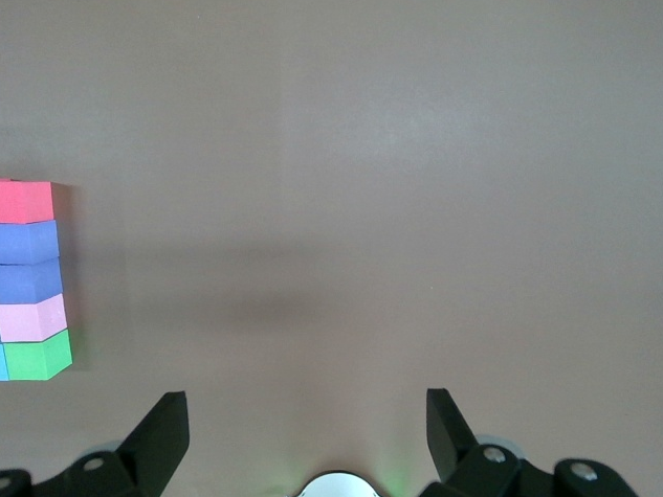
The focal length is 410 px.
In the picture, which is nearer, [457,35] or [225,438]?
[457,35]

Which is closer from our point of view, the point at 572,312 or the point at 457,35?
the point at 457,35

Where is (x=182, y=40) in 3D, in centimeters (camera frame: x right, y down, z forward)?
(-21.8, -30.6, 59.2)

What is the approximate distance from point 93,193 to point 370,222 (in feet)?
1.429

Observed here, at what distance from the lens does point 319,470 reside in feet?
2.333

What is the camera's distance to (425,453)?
0.701 metres

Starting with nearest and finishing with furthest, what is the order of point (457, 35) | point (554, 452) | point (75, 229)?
point (457, 35)
point (75, 229)
point (554, 452)

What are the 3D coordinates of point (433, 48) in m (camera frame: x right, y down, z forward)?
(0.148, -0.292, 0.588)

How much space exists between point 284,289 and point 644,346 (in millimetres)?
601

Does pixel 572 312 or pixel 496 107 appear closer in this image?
pixel 496 107

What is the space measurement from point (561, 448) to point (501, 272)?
33.9cm

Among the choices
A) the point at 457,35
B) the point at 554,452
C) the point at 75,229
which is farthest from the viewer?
the point at 554,452

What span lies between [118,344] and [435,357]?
1.737ft

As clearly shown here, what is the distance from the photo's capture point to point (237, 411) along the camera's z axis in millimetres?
695

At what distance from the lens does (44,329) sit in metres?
0.619

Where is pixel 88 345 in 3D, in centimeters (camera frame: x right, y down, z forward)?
(-40.9, 16.4, 68.0)

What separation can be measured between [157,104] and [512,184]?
21.80 inches

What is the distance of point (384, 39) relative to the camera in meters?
0.587

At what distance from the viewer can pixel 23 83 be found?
0.607 meters

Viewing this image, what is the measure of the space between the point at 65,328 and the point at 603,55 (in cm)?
93.7

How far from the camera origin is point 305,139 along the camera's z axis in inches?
24.17

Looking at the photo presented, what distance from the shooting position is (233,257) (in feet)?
2.125

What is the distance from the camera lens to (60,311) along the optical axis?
655mm
